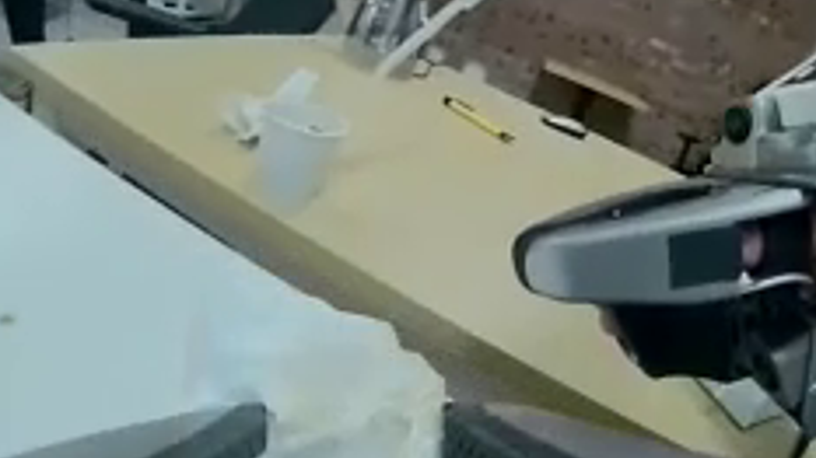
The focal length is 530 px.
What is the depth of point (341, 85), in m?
0.819
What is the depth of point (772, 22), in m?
2.633
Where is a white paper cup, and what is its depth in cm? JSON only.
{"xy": [299, 148], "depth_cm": 40.2}
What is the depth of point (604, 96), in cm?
299.3
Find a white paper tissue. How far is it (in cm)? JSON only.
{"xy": [351, 410], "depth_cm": 9.9}
